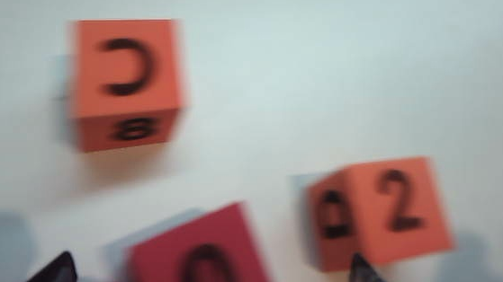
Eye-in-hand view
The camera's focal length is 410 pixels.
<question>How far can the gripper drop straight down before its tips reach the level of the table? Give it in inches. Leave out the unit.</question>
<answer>5.1</answer>
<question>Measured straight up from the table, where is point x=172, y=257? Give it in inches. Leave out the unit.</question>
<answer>2.0</answer>
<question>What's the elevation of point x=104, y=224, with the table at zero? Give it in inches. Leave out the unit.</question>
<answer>0.0</answer>
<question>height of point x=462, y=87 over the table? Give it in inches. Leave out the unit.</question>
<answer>0.0</answer>
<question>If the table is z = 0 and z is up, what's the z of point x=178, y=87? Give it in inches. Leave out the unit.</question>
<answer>2.0</answer>
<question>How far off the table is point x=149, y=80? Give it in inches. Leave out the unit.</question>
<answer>2.0</answer>
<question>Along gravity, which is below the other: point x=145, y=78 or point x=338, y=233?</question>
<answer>point x=338, y=233</answer>
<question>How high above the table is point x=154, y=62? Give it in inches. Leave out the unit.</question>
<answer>2.0</answer>
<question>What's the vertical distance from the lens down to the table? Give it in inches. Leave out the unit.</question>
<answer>9.1</answer>
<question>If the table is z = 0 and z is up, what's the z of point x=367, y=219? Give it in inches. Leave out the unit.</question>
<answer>2.0</answer>
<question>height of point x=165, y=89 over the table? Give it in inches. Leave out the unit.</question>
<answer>2.0</answer>
